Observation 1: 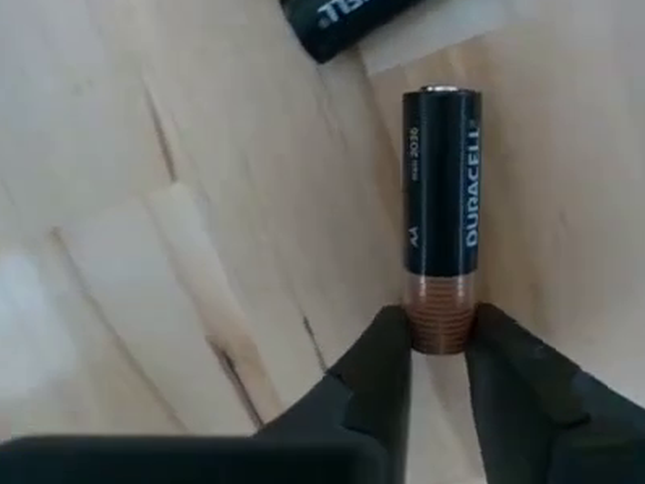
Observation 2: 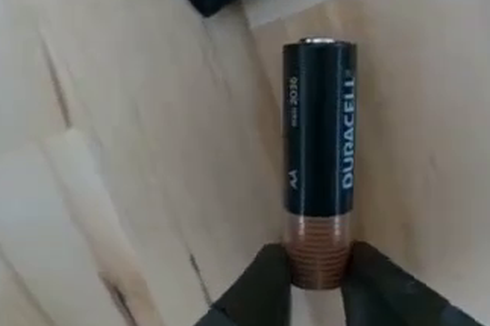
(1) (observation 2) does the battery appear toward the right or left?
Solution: Right.
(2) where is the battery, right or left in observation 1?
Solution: Right.
